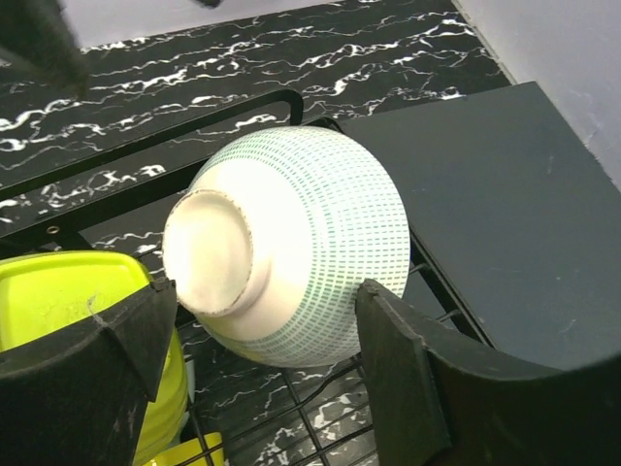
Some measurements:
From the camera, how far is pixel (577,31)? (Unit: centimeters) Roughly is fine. 52 cm
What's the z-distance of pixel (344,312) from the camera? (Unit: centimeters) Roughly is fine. 15 cm
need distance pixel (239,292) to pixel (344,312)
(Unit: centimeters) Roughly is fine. 4 cm
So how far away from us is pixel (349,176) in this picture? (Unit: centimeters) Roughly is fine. 16 cm
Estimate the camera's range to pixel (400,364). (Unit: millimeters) 97 mm
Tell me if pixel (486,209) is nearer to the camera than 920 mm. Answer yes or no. yes
